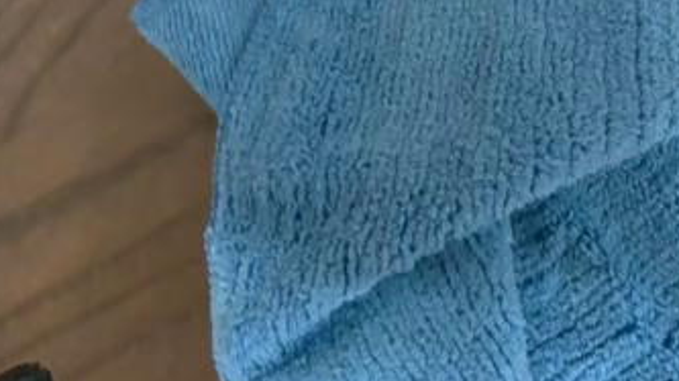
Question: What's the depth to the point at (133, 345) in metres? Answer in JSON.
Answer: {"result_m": 0.216}

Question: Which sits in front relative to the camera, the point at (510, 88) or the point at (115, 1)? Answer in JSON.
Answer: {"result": "point at (510, 88)"}

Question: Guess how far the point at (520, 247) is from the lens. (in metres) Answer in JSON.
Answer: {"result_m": 0.156}

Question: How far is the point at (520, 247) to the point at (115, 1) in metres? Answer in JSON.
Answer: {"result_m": 0.171}

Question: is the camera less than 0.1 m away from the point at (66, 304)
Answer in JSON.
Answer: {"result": false}

